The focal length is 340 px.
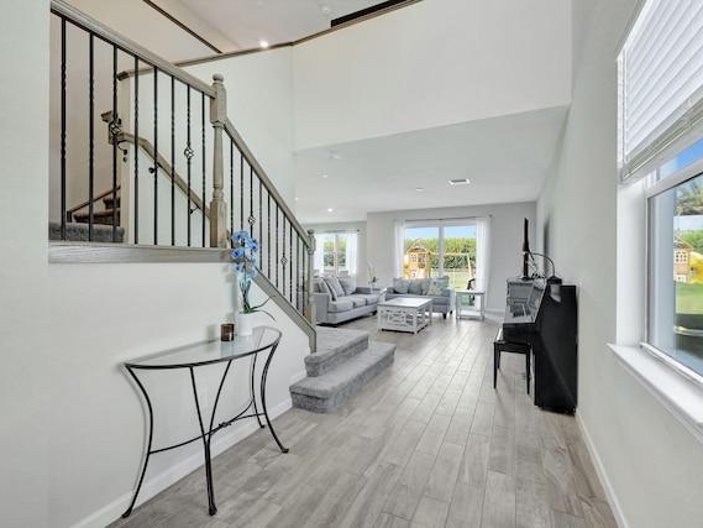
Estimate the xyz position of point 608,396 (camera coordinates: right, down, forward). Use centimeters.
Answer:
(136, 70, 175)

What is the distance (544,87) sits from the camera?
282 centimetres

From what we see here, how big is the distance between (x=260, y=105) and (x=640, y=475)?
4094mm

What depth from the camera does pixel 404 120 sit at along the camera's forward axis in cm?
340

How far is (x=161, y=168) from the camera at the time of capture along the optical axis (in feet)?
9.55

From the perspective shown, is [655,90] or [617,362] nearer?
[655,90]

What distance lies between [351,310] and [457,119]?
14.3 ft

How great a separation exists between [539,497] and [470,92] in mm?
3133

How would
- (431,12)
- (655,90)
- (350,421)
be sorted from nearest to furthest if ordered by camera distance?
1. (655,90)
2. (350,421)
3. (431,12)

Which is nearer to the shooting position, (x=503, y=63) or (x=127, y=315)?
(x=127, y=315)

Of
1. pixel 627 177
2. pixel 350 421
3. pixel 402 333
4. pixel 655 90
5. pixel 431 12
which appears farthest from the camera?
pixel 402 333

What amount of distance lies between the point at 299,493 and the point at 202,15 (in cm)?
610

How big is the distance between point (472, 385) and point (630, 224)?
7.46ft

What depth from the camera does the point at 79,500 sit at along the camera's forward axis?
4.81 feet

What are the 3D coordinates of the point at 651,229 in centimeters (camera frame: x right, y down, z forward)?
(137, -16, 151)

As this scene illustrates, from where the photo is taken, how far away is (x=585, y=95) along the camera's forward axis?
223cm

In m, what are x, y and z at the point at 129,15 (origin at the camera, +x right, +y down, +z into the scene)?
(-2.48, -2.77, 3.78)

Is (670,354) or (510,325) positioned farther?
(510,325)

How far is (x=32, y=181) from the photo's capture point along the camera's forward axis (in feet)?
3.95

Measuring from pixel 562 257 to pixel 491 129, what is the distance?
144 cm

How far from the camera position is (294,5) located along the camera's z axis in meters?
4.95

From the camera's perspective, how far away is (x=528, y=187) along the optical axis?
19.6ft

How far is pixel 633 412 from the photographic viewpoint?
140 cm
